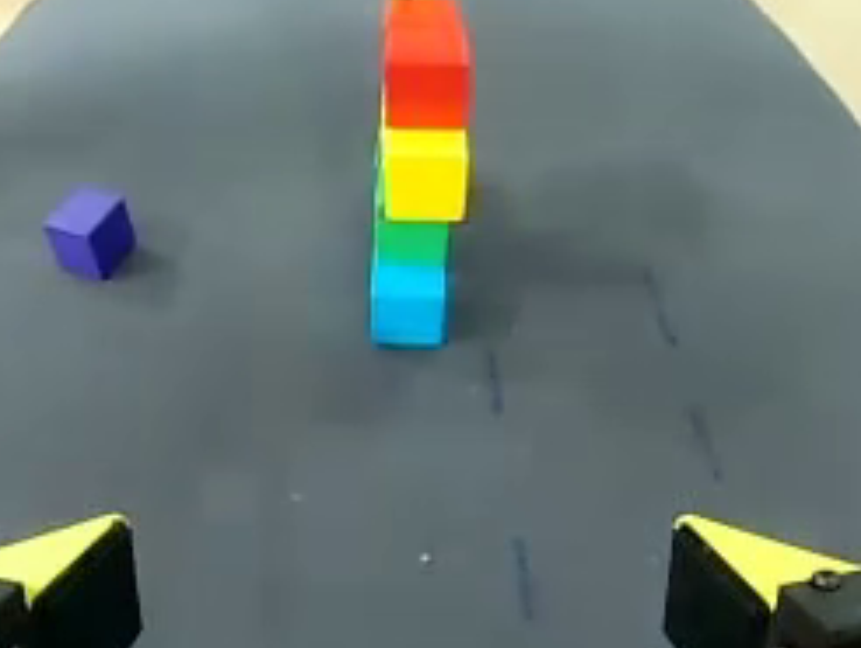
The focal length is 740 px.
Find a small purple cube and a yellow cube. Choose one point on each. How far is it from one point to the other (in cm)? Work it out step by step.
Small purple cube: pixel (92, 225), depth ≈ 31.9 cm
Yellow cube: pixel (425, 162), depth ≈ 26.6 cm
Gap in the image plane ≈ 15.6 cm
Depth gap = 31.9 − 26.6 = 5.3 cm
Total distance = √(gap in the image plane² + depth gap²) = √(15.6² + 5.3²) = 16.5 cm
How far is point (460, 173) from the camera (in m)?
0.267
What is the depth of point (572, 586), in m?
0.236
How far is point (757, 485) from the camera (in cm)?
26.4
